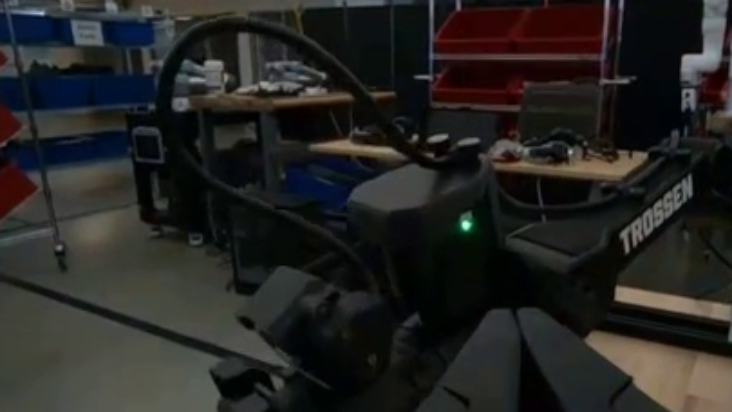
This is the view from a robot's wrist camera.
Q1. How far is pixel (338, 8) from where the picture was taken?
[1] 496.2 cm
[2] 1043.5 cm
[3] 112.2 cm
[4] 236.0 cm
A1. [1] 496.2 cm

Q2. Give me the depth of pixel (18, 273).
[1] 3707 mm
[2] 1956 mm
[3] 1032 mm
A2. [1] 3707 mm

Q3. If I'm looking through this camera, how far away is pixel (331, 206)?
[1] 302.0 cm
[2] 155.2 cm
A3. [1] 302.0 cm

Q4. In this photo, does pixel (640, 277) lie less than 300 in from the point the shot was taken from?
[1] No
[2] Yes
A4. [2] Yes

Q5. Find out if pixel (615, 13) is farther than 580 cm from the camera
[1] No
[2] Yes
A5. [1] No

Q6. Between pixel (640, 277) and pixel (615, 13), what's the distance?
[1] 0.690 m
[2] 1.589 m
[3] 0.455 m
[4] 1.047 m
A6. [2] 1.589 m

